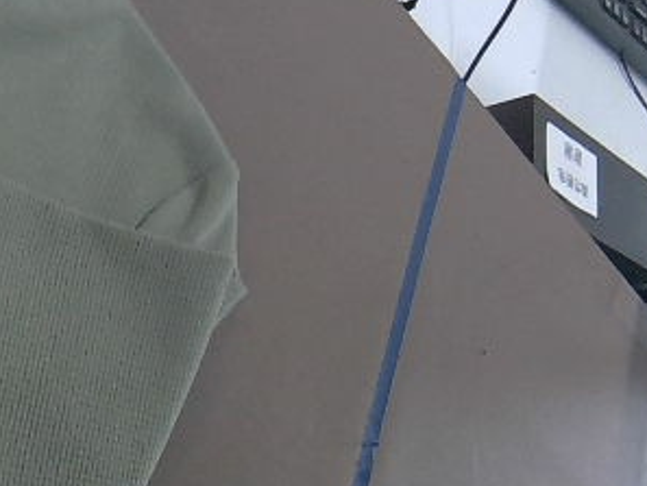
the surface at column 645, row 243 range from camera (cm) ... 87.0
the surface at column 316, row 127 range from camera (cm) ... 48.2
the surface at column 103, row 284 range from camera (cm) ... 36.2
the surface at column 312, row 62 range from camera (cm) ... 48.6
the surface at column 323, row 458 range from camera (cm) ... 44.8
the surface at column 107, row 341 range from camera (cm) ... 35.8
